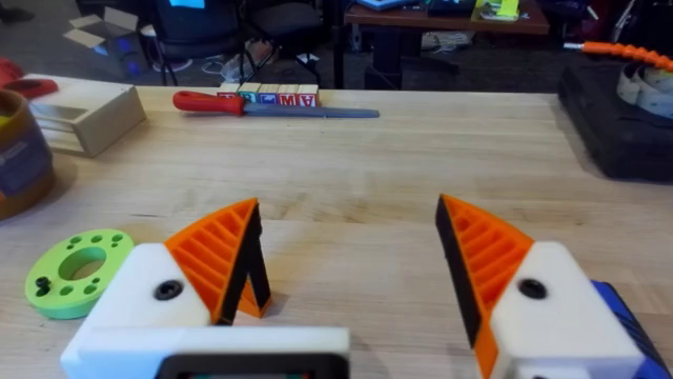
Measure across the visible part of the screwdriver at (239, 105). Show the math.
Physical span ≈ 26.8 cm
Edges: (172, 99), (353, 117)
Span in pixels = sqrt((353 - 172)^2 + (117 - 99)^2) = 182 px
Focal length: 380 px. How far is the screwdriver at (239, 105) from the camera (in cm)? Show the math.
Distance = focal length * physical span / span in pixels = 380 * 26.8 / 182 = 56.0 cm
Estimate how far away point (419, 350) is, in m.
0.296
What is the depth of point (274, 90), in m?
0.590
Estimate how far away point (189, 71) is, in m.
2.912
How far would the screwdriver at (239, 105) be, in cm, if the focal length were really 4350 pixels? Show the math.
Distance = focal length * physical span / span in pixels = 4350 * 26.8 / 182 = 640.5 cm
